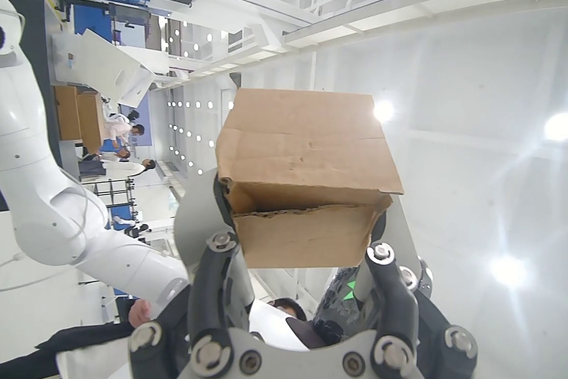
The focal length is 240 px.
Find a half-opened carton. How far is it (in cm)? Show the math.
Position in the image: (306, 170)
Edges: (219, 178), (398, 176)
Size in pixels = sqrt((398 - 219)**2 + (178 - 176)**2) = 179 px
Actual size ~ 7.5 cm
Distance from the camera = focal length * actual size / size in pixels = 240 * 7.5 / 179 = 10.1 cm
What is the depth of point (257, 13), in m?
6.55
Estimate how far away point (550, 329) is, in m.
3.71
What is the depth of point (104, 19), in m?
5.12
